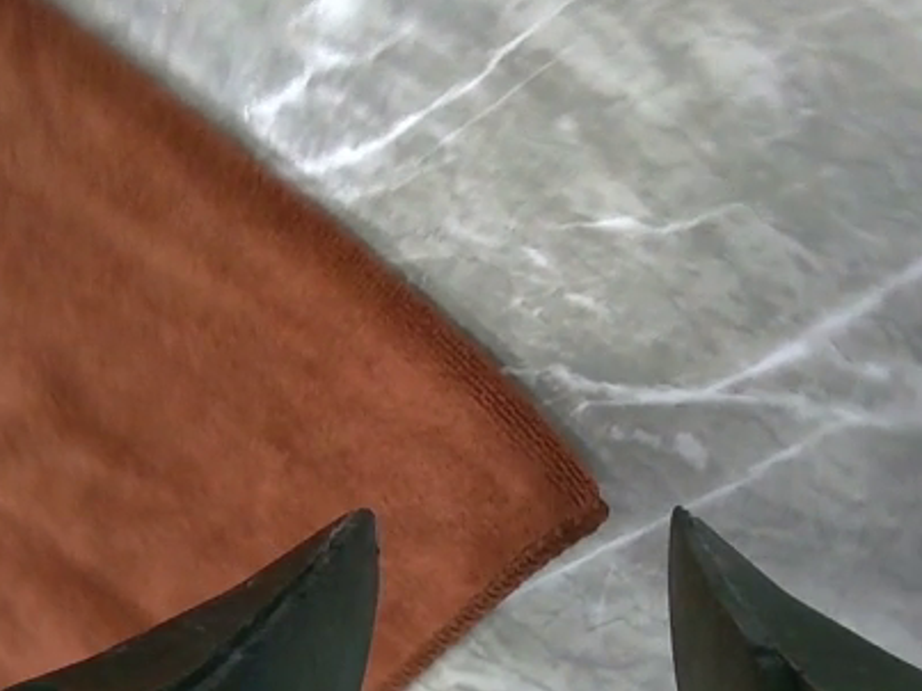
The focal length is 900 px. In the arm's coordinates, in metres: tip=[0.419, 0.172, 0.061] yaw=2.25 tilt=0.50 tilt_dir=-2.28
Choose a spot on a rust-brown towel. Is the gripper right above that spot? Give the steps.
Rust-brown towel: at (104, 367)
Where the gripper would land: (546, 437)
Error right in the image ≈ -0.095 m
Error up in the image ≈ 0.013 m
Image right, in the arm's axes = (cos(yaw), sin(yaw)) = (cos(2.25), sin(2.25)) = (-0.628, 0.778)
Image up, in the arm's axes = (-sin(yaw), cos(yaw)) = (-0.778, -0.628)
Move = error right × image right + error up × image up = -0.095 × (-0.628, 0.778) + 0.013 × (-0.778, -0.628) = (0.050, -0.082) m
Target = tip + move = (0.419, 0.172) + (0.050, -0.082) = (0.469, 0.090) m
Distance to move = √(0.050² + (-0.082)²) = 0.096 m
Lined up (within 0.02 m)? 0.096 ≥ 0.02, so no
